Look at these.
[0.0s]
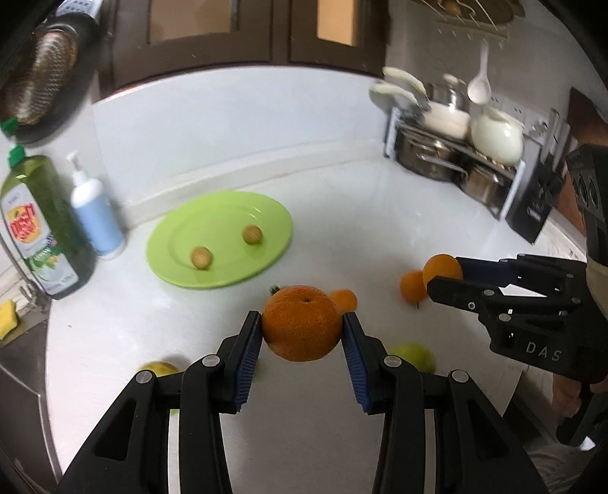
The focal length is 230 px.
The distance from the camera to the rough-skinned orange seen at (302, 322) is 10.2 cm.
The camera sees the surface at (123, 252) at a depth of 31.0 cm.
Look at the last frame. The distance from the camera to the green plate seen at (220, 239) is 32.7 cm.
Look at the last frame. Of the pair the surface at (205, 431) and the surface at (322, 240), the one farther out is the surface at (322, 240).
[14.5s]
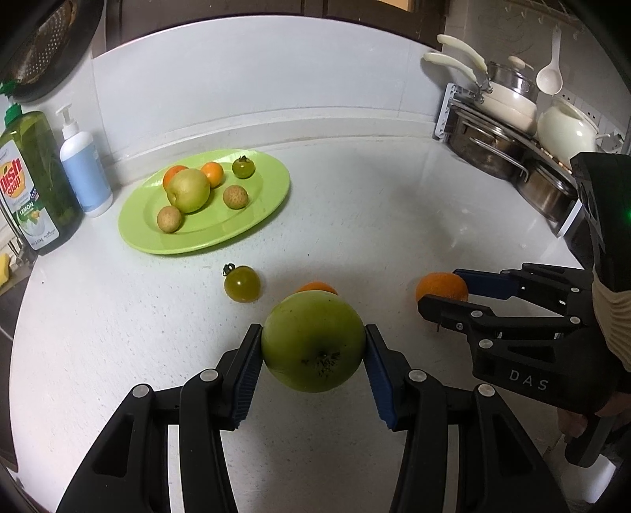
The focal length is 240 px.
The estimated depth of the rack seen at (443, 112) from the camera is 43.5 cm.
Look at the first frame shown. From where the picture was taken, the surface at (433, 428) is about 14.4 cm away.
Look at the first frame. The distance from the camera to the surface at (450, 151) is 47.8 cm.
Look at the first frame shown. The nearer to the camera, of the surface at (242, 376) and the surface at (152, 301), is the surface at (242, 376).
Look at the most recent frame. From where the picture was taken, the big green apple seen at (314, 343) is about 9.2 cm away.
